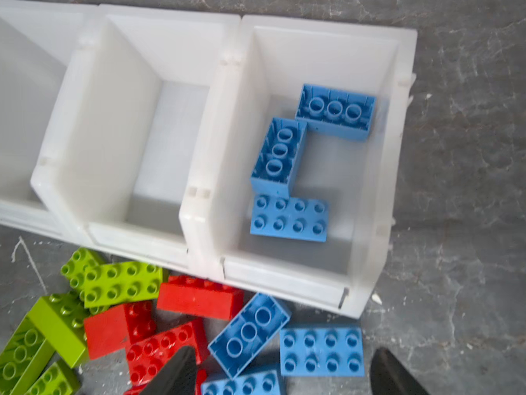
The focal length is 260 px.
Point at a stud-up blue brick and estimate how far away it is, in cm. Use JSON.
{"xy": [319, 350], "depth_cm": 20.1}
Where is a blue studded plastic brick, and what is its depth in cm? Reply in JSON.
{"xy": [335, 112], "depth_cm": 22.8}
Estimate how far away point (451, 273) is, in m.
0.21
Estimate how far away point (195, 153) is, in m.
0.17
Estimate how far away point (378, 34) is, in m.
0.17
